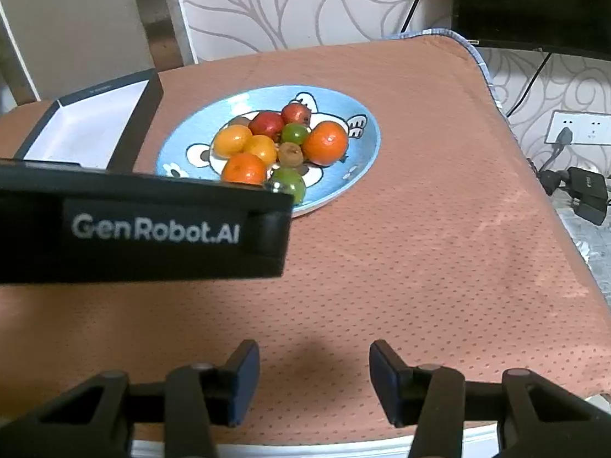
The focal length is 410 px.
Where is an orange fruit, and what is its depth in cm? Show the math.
Pixel: (324, 146)
Opposite edges: (312, 162), (340, 126)
Size in pixels = sqrt((340 - 312)^2 + (162 - 126)^2) = 46 px
Physical size: about 4.0 cm
Distance = focal length * physical size / size in pixels = 410 * 4.0 / 46 = 35.7 cm
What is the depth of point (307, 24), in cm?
63.9
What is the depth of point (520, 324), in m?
0.24
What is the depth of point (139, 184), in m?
0.07
